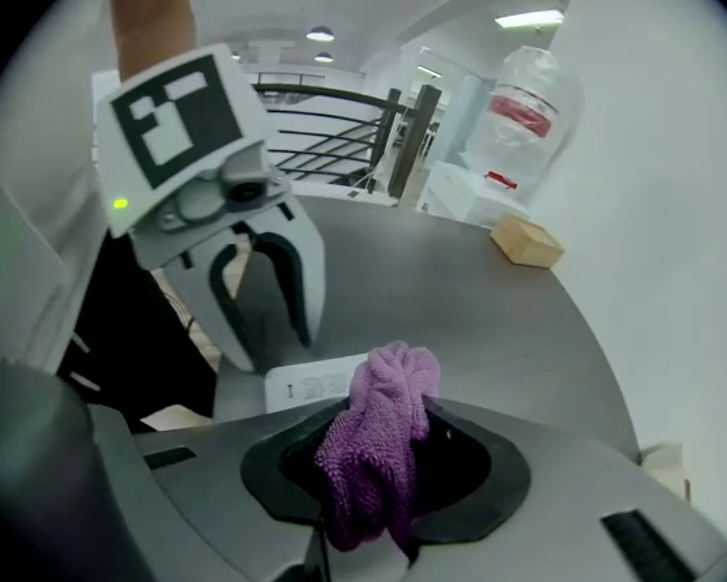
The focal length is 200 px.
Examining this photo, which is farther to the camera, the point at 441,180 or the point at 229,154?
the point at 441,180

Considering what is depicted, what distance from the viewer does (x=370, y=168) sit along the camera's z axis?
77.73 inches

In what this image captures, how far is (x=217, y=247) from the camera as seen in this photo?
10.6 cm

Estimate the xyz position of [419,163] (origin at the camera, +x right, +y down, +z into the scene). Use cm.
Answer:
(116.5, -280.9, 378.3)

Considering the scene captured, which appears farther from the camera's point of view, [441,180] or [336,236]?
[441,180]

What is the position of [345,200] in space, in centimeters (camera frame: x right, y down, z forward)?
(-4.4, -20.4, 42.4)

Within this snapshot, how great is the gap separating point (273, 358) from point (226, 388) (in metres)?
0.053

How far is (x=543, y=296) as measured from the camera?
359 millimetres

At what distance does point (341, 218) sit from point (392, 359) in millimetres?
318

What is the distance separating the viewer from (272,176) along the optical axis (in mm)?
111

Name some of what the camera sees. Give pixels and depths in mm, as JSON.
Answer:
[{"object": "small cardboard box", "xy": [527, 243], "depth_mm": 372}, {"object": "dark grey table", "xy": [508, 324], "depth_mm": 273}, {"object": "bunched purple cloth", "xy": [373, 467], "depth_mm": 54}, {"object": "white remote control", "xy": [302, 384], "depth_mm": 166}]

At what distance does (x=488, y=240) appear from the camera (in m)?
0.464

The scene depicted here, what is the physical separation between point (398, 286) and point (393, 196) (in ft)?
6.790

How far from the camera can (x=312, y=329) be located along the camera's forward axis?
14.7cm

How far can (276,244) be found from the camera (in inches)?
5.05

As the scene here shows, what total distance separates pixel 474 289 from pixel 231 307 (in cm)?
34.2

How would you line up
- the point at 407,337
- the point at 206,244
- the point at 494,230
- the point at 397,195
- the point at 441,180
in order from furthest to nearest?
the point at 397,195, the point at 441,180, the point at 494,230, the point at 407,337, the point at 206,244

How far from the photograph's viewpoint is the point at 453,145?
3045 mm
